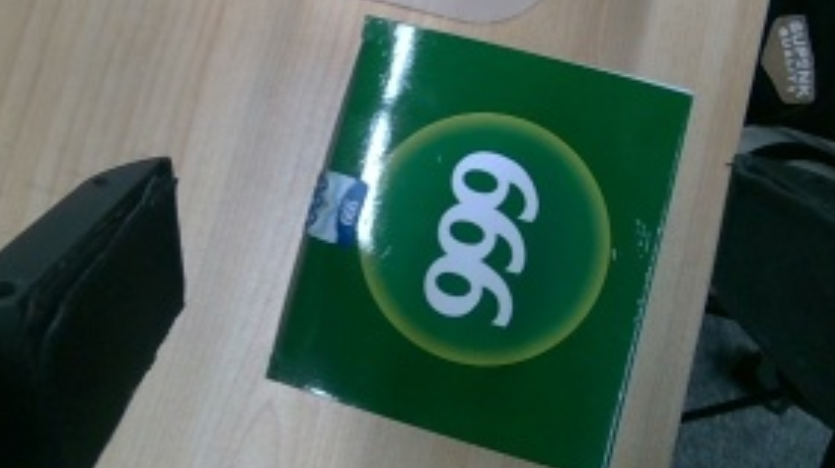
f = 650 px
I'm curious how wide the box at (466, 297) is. About 74mm
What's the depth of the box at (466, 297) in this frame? About 139mm
